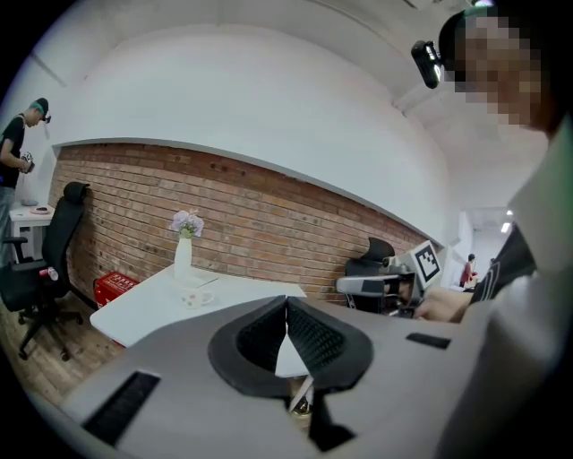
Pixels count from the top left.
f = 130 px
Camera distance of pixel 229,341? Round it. roughly 5 cm
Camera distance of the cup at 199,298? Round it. roughly 40 cm
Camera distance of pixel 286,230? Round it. roughly 88 cm
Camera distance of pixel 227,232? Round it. roughly 78 cm
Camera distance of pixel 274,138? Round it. roughly 68 cm
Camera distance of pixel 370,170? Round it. roughly 89 cm
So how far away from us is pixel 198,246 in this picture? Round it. roughly 73 cm
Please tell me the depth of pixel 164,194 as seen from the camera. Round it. roughly 65 cm
